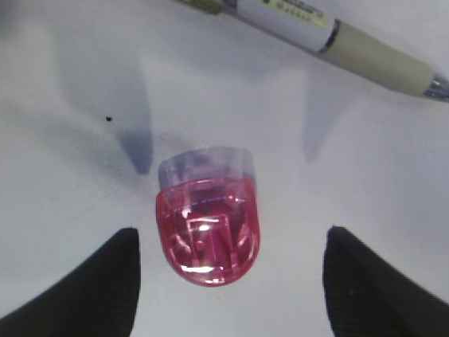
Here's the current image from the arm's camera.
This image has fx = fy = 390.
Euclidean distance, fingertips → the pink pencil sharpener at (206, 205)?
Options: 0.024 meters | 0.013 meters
0.024 meters
